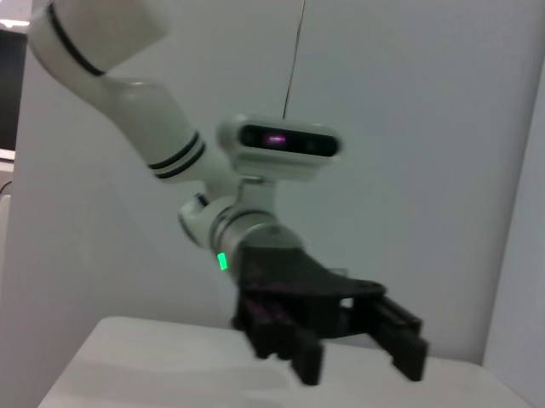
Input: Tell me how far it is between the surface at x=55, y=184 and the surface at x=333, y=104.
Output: roughly 15.7 in
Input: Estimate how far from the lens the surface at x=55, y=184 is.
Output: roughly 27.8 in
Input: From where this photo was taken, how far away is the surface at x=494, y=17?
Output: roughly 29.5 in
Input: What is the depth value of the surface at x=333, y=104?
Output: roughly 28.9 in
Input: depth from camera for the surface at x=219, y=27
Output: roughly 27.6 in
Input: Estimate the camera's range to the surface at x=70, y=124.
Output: roughly 27.5 in
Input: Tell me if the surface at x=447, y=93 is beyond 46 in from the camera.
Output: no
